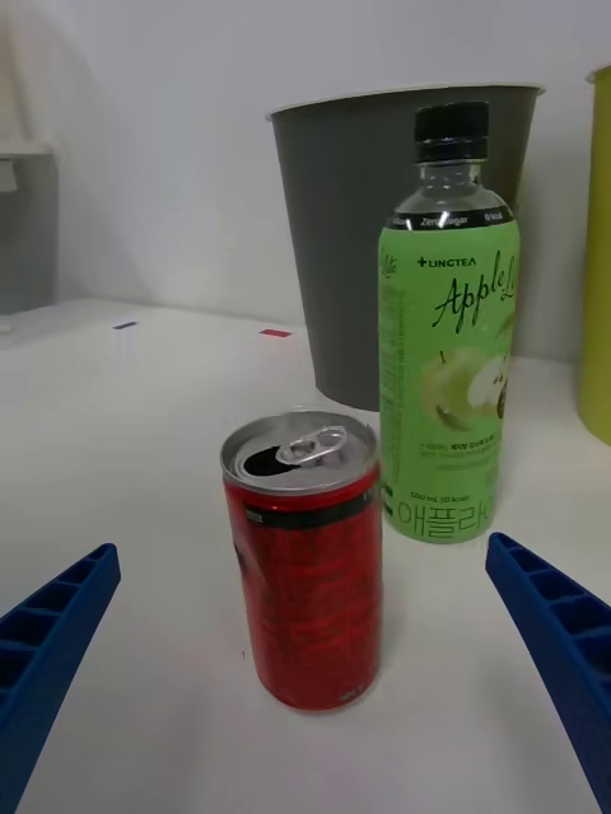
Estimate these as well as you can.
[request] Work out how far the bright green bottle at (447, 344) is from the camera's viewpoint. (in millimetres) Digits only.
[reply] 217
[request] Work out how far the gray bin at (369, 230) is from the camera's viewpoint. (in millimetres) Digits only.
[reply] 344
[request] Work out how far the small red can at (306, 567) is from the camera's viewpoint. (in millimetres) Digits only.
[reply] 154
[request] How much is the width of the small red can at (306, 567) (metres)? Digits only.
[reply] 0.049
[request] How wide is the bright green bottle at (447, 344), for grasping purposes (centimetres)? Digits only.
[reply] 6.0
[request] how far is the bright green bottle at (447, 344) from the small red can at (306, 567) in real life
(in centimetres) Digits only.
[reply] 11.8
